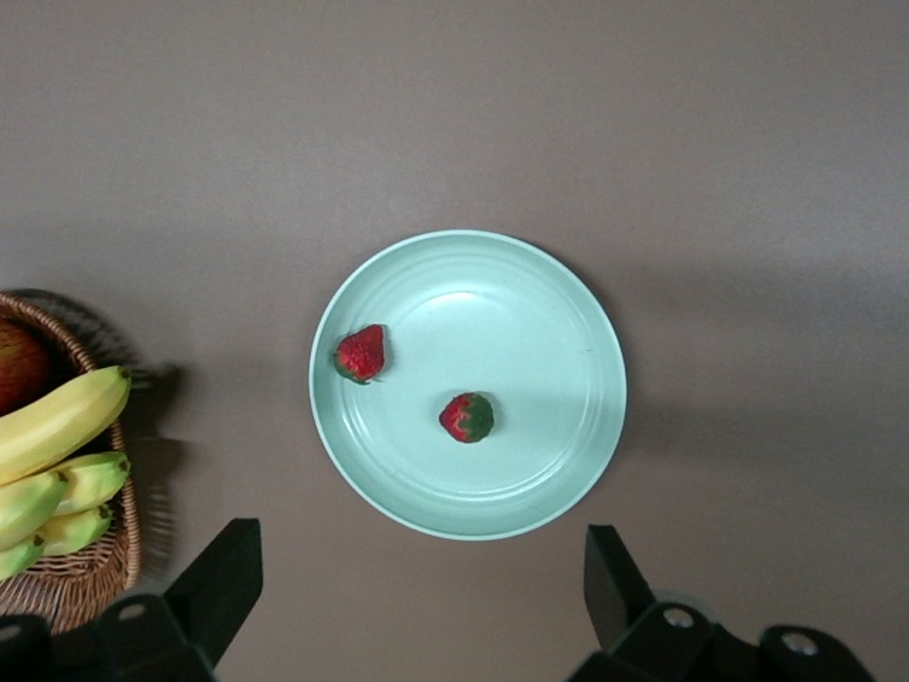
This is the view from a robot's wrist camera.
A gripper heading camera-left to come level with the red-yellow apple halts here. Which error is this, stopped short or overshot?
stopped short
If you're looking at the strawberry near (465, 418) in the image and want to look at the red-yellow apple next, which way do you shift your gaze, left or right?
left
